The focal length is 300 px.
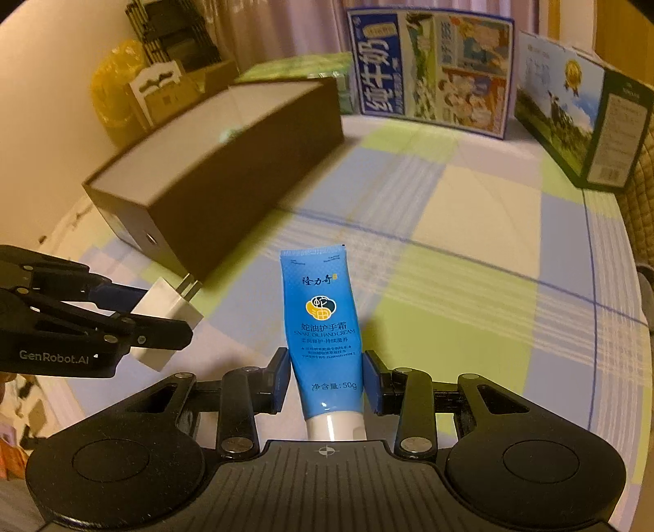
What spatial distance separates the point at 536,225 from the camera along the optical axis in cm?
30.2

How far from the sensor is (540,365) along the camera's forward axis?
207mm

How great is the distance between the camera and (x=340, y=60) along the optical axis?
0.536 metres

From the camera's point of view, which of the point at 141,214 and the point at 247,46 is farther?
the point at 247,46

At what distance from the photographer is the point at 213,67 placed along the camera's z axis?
1005 millimetres

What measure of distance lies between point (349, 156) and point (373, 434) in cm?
39.1

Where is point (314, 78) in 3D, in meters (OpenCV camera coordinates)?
(-0.017, -0.325, 0.407)

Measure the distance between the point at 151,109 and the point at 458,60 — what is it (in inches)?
53.34

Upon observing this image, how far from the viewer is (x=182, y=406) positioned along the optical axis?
0.227 ft

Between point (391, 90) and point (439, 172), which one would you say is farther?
point (391, 90)

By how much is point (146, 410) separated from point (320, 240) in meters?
0.283

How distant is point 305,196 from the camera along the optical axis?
1.283ft

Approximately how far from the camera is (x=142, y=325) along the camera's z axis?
13.6 cm

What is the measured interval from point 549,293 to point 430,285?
0.129 meters

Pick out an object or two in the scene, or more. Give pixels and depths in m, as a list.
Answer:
- blue hand cream tube (323,327): 0.150 m

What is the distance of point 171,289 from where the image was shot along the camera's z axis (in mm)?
176

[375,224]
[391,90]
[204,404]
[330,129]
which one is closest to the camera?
[204,404]

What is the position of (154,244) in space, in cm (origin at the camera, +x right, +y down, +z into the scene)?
(-19.1, -4.3, 30.0)
